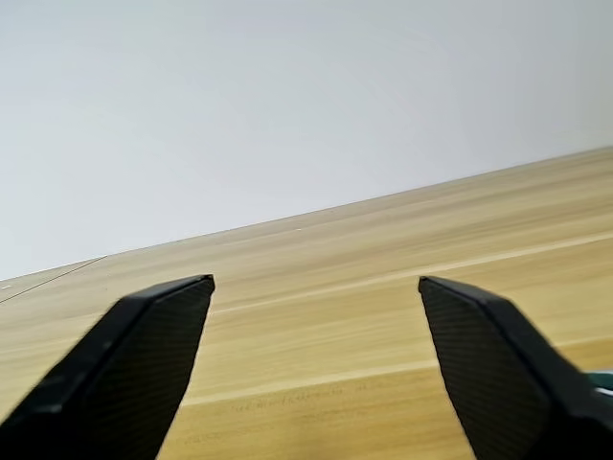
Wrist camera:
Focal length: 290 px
pixel (560,277) z distance from camera = 23.2 centimeters
pixel (25,254) depth from viewpoint = 60.6 centimeters
pixel (175,114) observed depth = 51.9 centimeters
lens-to-pixel (163,131) distance = 52.8 centimeters
